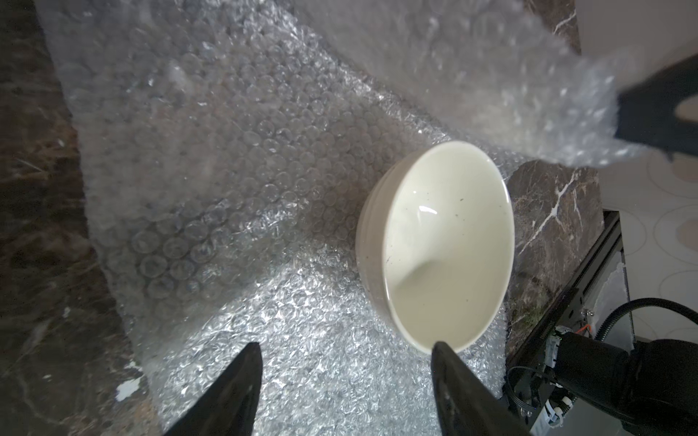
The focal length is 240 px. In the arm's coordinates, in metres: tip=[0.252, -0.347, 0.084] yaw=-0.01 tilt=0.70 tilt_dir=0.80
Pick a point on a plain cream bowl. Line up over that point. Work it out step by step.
Plain cream bowl: at (434, 230)
Going straight down, the gripper lands at: (290, 303)
Offset right in the picture ≈ 0.107 m
Offset up in the picture ≈ 0.042 m
Picture right, in the arm's axes = (cos(yaw), sin(yaw)) = (cos(-0.01), sin(-0.01)) = (1.000, -0.010)
Picture up, in the arm's axes = (-sin(yaw), cos(yaw)) = (0.010, 1.000)
Move = offset right × picture right + offset up × picture up = 0.107 × (1.000, -0.010) + 0.042 × (0.010, 1.000) = (0.107, 0.041) m
New position = tip + move = (0.252, -0.347) + (0.107, 0.041) = (0.359, -0.306) m
Length of the move = √(0.107² + 0.041²) = 0.115 m
Already lined up (within 0.02 m)? 0.115 ≥ 0.02, so no
